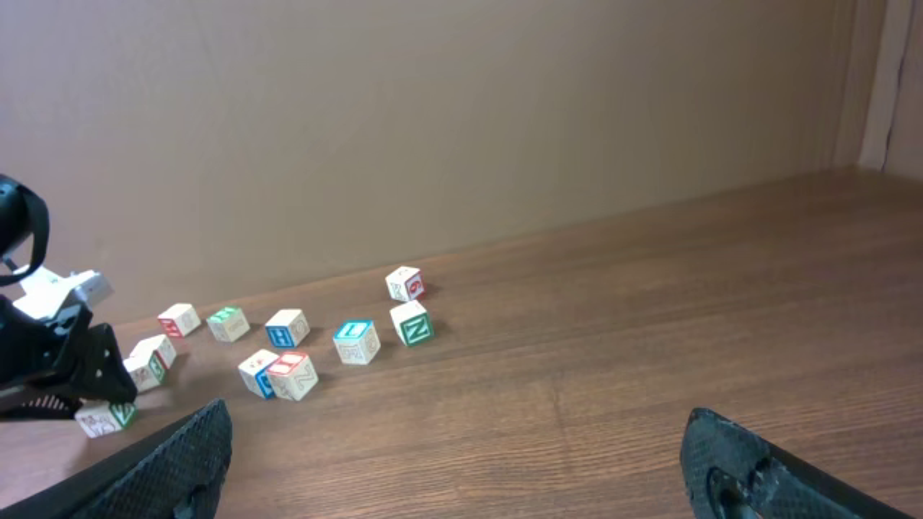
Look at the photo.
Query: whats the distance to the airplane cube near x=356, y=343 from the gripper fingers
Round it. Use a full sentence.
Result: The Euclidean distance from the gripper fingertips to the airplane cube near x=356, y=343 is 14 in.
